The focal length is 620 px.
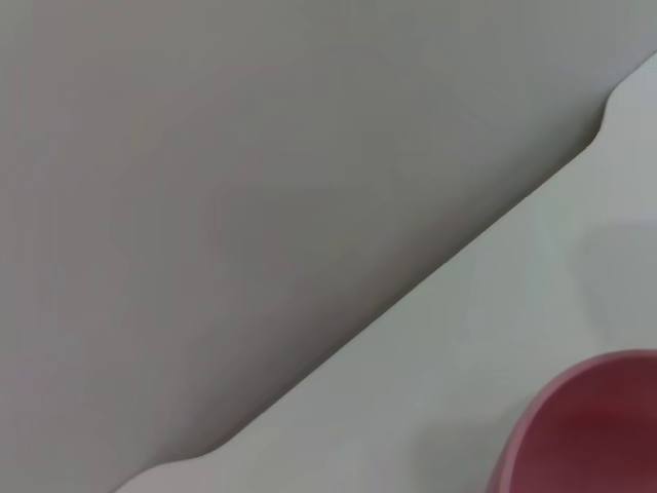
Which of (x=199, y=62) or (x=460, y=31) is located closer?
(x=199, y=62)

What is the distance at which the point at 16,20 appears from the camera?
226 millimetres

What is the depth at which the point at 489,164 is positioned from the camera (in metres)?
0.419

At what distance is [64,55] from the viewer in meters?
0.240

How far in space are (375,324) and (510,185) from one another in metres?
0.143

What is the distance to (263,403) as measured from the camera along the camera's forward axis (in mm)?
423

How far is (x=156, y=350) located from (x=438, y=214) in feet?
0.659

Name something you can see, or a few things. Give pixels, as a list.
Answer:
- bowl [585, 432]

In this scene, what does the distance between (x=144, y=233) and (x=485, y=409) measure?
0.668 ft

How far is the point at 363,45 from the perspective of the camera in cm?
31.2

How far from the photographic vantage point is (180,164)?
292 mm

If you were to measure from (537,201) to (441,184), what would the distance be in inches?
2.59

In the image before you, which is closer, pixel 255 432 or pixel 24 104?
pixel 24 104

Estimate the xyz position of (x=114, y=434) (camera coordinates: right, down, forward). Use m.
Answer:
(-0.120, 0.107, 0.365)

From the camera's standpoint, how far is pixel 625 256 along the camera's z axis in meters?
0.369

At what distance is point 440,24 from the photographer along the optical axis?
332 mm

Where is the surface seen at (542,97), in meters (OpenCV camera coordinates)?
(0.144, -0.099, 0.411)

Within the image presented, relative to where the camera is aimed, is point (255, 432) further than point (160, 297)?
Yes
